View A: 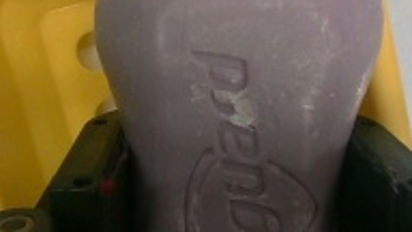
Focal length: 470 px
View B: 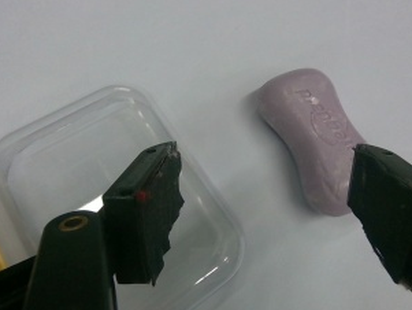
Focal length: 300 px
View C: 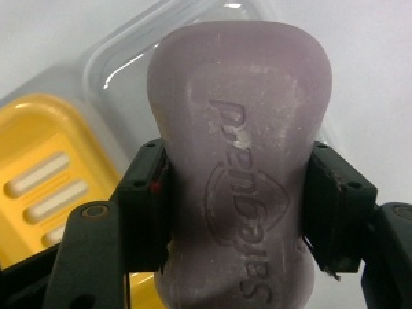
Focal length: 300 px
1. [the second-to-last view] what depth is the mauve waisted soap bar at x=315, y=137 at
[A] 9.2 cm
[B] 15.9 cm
B
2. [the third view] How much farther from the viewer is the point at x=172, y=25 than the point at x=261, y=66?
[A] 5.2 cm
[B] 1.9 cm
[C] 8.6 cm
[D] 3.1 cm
C
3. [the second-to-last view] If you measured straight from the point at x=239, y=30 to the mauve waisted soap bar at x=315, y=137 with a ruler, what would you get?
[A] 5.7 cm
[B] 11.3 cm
B
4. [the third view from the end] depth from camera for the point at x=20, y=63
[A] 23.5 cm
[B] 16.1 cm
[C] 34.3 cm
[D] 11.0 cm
D
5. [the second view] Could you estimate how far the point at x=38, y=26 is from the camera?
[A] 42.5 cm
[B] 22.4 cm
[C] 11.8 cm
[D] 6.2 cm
B
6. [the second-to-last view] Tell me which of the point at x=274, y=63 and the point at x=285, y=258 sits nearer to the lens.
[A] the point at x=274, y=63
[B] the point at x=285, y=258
B
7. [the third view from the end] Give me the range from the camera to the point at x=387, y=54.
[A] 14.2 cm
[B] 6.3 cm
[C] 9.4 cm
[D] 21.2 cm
C
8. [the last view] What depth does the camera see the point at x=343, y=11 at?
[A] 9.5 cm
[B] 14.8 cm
B
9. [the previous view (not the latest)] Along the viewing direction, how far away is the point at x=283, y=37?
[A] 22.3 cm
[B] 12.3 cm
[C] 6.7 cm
A
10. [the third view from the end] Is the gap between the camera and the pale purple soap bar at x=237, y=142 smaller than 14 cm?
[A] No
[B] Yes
B
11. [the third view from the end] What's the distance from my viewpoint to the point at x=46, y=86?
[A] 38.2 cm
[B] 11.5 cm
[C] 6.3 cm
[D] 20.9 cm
B
